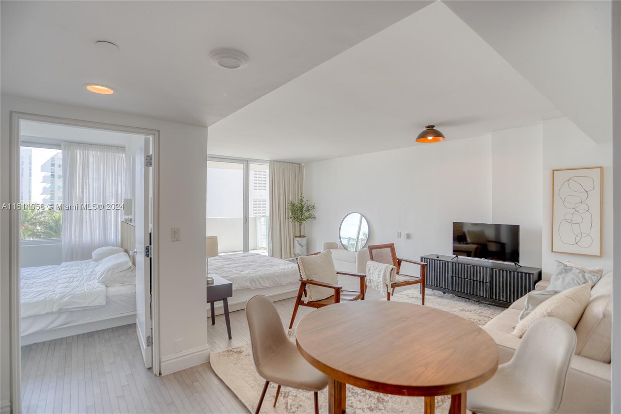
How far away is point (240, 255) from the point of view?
17.8 feet

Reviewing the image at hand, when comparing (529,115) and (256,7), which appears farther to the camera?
(529,115)

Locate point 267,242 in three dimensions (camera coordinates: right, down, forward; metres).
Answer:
(-1.11, 0.93, 7.66)

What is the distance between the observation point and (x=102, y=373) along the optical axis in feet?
8.26

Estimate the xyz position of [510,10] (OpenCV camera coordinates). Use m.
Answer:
(0.73, -0.72, 1.09)

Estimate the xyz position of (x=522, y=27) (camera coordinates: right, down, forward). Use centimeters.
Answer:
(86, -72, 119)

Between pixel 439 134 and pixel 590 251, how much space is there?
2.19 metres

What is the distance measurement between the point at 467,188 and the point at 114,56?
5038mm

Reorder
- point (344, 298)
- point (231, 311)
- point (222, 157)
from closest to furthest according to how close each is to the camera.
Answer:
point (344, 298) < point (231, 311) < point (222, 157)

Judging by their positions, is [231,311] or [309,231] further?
[309,231]

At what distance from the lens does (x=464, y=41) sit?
1995mm

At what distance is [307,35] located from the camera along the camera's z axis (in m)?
1.25

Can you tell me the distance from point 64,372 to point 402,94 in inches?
156

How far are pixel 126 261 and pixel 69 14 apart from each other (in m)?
3.33

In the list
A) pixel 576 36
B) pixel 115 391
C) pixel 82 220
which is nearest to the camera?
pixel 576 36

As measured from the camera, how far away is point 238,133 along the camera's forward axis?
15.5ft

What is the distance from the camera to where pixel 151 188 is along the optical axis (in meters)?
2.48

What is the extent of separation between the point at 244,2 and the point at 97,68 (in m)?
1.03

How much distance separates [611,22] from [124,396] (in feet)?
10.4

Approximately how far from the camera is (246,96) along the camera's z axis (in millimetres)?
1955

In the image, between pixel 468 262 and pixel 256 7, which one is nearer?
pixel 256 7

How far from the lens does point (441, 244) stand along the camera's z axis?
526cm

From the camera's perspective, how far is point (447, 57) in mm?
2217
